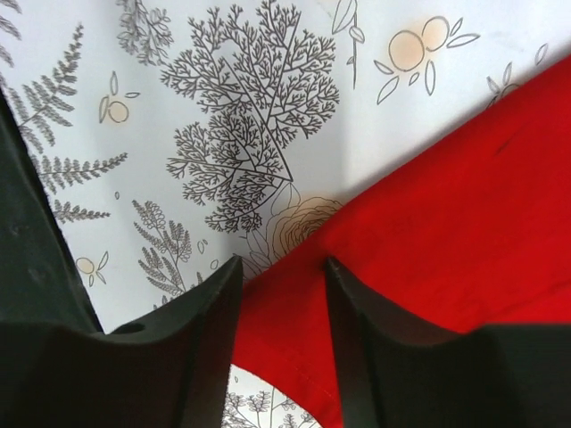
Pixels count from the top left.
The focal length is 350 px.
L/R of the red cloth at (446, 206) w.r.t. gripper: right
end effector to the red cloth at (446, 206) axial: 1.1 cm
